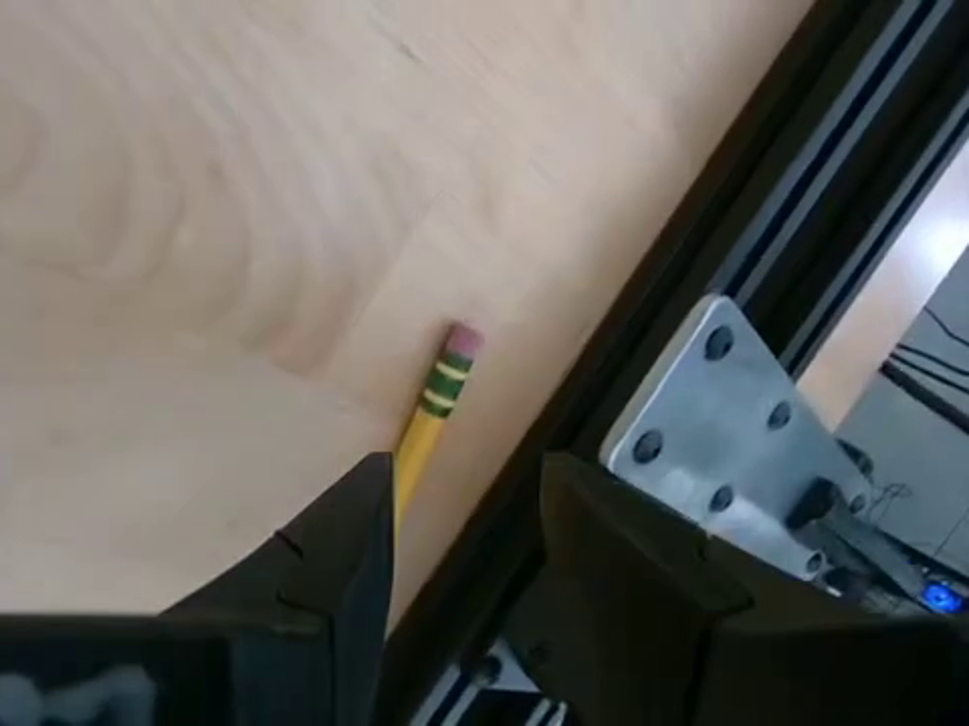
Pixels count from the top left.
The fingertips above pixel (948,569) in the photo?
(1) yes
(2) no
1
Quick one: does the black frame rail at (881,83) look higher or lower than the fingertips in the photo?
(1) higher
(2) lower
1
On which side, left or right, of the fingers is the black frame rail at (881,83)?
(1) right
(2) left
1
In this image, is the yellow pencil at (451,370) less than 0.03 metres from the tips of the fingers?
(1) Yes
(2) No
2
